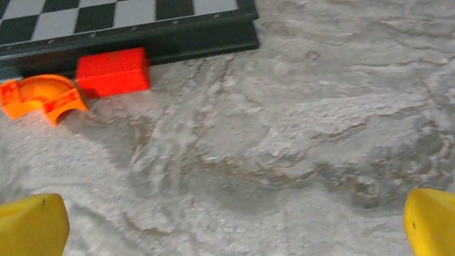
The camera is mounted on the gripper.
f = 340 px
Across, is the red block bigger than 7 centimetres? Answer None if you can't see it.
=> nope
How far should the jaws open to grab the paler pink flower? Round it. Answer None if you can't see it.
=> None
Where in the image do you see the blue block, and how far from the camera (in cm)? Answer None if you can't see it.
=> None
